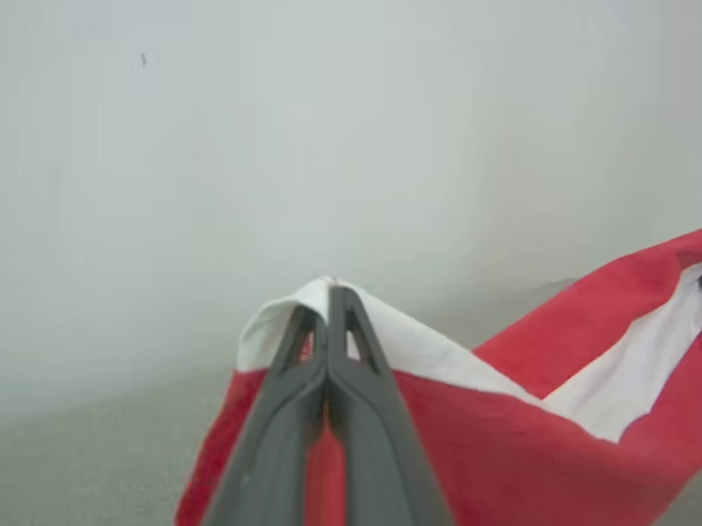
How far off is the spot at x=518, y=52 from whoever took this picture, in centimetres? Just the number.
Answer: 62.5
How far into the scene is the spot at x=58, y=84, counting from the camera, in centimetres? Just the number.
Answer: 37.6
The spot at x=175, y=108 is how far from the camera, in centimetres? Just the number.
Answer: 43.6
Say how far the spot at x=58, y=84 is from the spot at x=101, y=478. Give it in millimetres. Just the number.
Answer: 314
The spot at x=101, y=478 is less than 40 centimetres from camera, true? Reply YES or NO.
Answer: YES
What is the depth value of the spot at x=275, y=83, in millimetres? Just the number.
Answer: 482
